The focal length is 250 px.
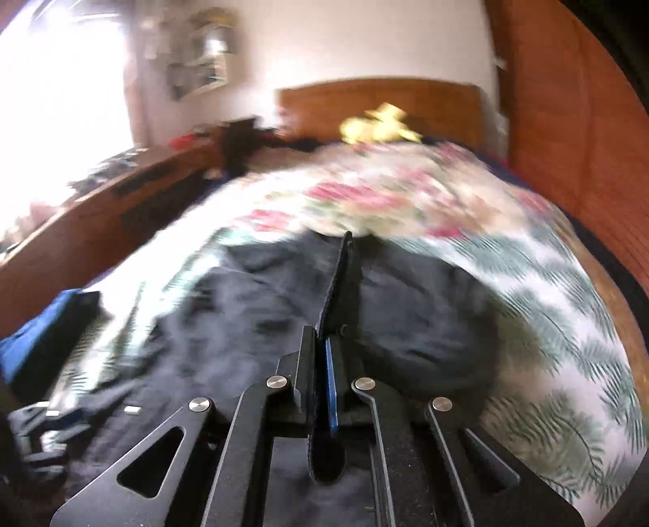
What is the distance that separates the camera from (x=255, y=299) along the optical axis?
1.291ft

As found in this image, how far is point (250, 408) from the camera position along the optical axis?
0.211ft

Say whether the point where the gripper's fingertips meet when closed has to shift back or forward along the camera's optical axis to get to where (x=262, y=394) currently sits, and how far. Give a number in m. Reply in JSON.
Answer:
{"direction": "back", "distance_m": 0.058}

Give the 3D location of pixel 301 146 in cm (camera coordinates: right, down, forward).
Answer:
(-10.3, -80.4, 150.3)

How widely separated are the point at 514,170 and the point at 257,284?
1.420m

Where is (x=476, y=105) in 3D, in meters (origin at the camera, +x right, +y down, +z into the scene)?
(1.085, -1.121, 1.178)

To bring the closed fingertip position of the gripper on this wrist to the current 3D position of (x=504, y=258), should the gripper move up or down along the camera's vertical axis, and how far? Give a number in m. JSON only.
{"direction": "up", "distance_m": 0.058}

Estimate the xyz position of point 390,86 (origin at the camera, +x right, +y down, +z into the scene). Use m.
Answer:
(0.494, -1.231, 1.307)

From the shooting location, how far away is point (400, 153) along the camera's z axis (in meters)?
1.206

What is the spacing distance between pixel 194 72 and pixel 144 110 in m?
0.523

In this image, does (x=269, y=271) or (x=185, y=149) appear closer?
(x=269, y=271)

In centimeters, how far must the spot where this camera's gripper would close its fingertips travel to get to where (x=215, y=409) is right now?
7.2

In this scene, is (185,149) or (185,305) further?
(185,149)

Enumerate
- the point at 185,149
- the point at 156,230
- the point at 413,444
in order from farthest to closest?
the point at 185,149 > the point at 156,230 > the point at 413,444

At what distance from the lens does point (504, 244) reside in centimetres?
44.0

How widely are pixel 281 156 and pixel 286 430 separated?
154.7 cm

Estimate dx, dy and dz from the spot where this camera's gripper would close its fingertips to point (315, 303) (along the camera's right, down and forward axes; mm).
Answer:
(-5, 20, 273)

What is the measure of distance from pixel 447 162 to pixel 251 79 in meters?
1.625

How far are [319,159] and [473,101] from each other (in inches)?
46.71

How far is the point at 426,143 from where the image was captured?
1.255m

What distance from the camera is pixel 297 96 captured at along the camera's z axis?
4.976ft

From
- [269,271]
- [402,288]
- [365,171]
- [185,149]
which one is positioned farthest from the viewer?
[185,149]

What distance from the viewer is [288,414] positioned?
69 mm

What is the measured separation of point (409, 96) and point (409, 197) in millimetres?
1110

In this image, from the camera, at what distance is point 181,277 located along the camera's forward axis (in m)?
0.517

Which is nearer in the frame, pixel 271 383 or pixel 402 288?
pixel 271 383

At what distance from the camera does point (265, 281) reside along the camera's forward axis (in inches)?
18.06
